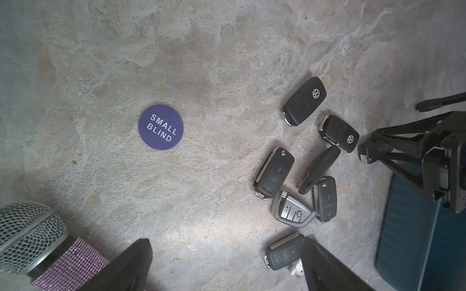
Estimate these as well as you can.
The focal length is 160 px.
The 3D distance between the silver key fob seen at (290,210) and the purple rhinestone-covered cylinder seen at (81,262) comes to 237 mm.
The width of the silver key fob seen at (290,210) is 38 mm.
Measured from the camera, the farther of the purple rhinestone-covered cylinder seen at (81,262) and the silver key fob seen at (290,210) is the silver key fob.
